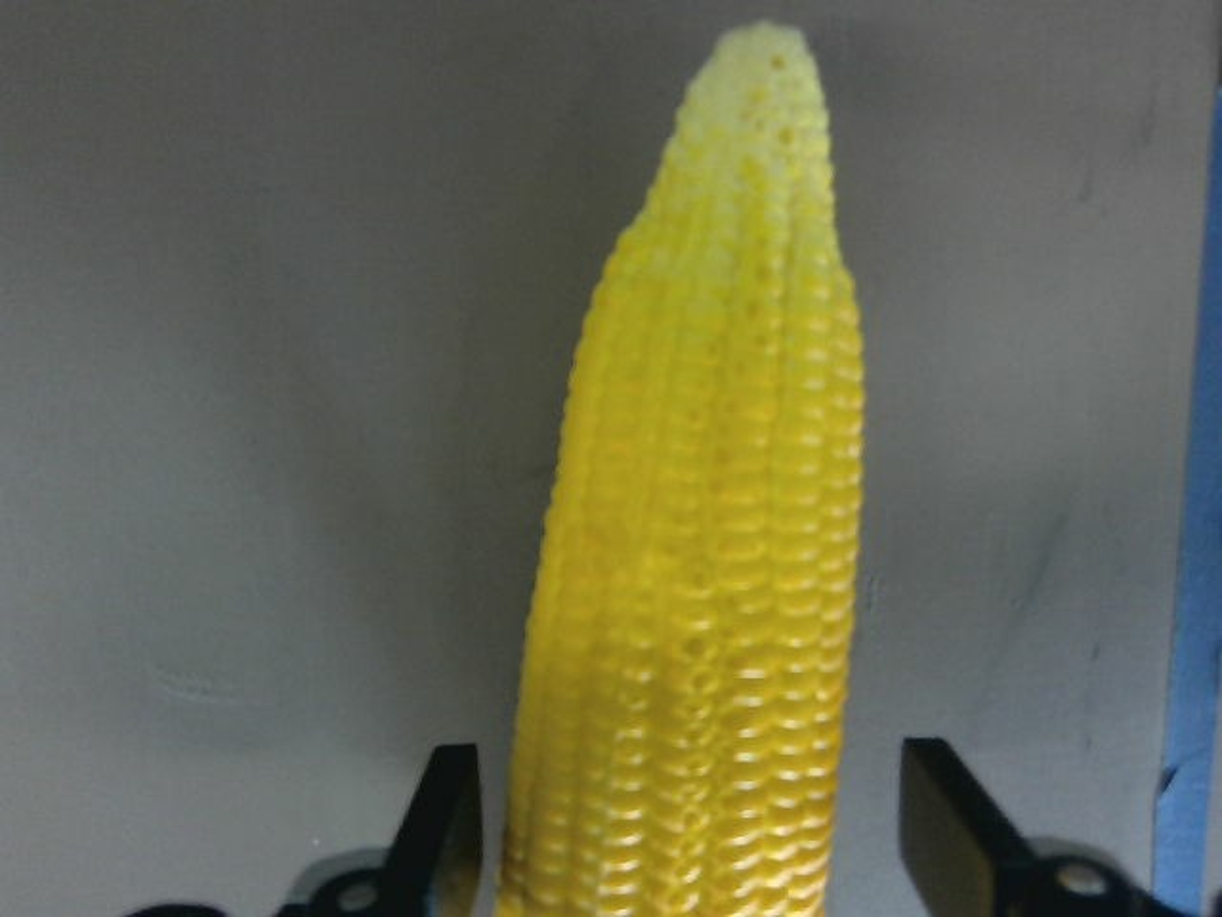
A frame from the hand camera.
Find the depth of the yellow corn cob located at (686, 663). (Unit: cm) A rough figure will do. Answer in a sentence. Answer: The depth is 11cm.
